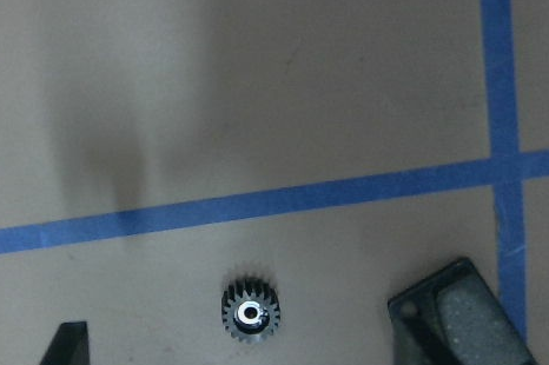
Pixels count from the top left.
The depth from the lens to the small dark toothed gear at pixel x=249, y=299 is 20 cm.
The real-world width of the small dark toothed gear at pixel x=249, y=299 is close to 2 cm.
